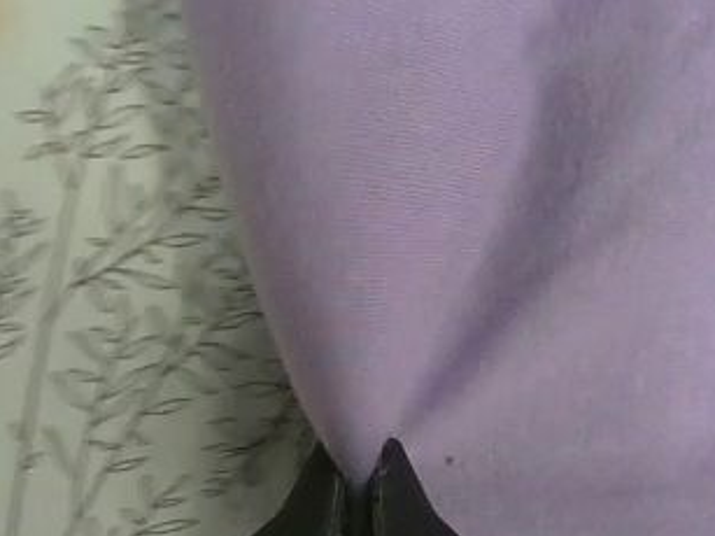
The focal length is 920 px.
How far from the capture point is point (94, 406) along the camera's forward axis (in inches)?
5.65

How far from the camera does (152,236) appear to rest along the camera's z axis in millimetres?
141

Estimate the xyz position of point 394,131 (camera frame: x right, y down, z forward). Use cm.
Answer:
(0.6, -2.1, 14.5)

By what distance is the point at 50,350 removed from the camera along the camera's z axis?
0.461 feet

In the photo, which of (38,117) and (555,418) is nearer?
(38,117)

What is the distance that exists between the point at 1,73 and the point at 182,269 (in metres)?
0.038

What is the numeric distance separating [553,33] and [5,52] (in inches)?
3.24

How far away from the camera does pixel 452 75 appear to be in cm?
14.5

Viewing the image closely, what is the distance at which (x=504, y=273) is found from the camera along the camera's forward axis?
15.1 centimetres

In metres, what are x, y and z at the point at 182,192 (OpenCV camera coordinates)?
(-0.027, -0.011, 0.141)

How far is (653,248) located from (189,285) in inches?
3.08

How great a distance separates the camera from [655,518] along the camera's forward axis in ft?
0.538

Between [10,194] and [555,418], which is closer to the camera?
[10,194]

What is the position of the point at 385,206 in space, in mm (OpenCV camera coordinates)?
(4, -10, 146)

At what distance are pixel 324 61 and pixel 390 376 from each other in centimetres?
5.0

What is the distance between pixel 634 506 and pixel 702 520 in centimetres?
1.5

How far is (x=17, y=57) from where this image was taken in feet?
0.437

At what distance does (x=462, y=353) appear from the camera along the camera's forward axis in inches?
5.94

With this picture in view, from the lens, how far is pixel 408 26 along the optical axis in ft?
0.468

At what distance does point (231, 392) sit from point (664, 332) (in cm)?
7.6
